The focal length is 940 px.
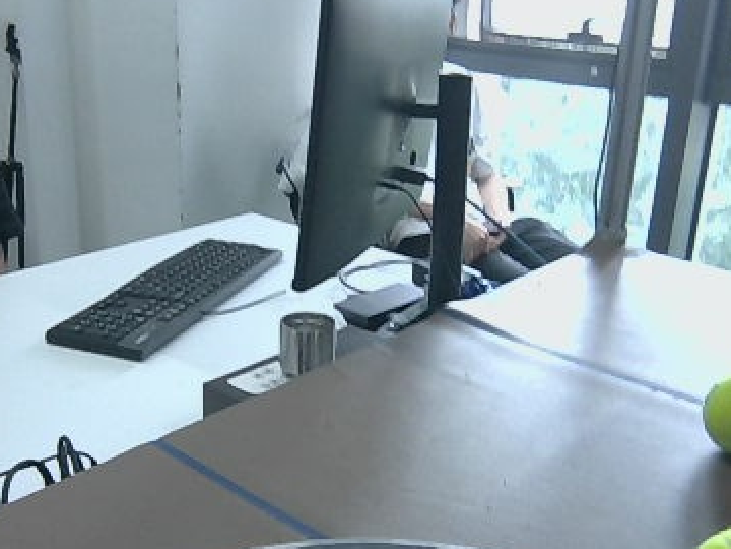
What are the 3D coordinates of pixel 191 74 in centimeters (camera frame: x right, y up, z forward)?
(-43.7, 50.3, 237.9)

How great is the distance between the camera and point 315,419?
803 millimetres

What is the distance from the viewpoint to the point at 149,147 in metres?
2.461

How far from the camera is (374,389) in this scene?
86.6cm

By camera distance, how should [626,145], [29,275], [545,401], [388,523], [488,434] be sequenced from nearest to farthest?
[388,523] < [488,434] < [545,401] < [626,145] < [29,275]

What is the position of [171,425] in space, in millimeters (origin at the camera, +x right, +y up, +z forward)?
(-207, -162, 994)

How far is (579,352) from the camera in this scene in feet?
3.199

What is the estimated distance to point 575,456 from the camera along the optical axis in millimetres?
772

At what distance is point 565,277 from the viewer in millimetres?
1201

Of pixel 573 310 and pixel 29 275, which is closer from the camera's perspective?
pixel 573 310

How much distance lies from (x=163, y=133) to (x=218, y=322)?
1.262 m

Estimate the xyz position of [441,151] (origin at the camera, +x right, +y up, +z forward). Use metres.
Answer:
(0.092, 0.150, 1.173)

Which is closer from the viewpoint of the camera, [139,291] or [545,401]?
[545,401]

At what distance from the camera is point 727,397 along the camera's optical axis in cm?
76.6

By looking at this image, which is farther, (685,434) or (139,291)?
(139,291)

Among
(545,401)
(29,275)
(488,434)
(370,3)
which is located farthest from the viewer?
(29,275)

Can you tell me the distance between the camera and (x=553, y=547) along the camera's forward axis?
64.6 cm

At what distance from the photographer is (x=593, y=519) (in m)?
0.685

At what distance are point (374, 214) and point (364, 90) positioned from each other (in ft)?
0.596

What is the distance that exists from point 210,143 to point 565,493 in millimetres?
1917

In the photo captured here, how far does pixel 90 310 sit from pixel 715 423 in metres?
0.805

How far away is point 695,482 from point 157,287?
828 mm

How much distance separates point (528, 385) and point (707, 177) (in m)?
2.044
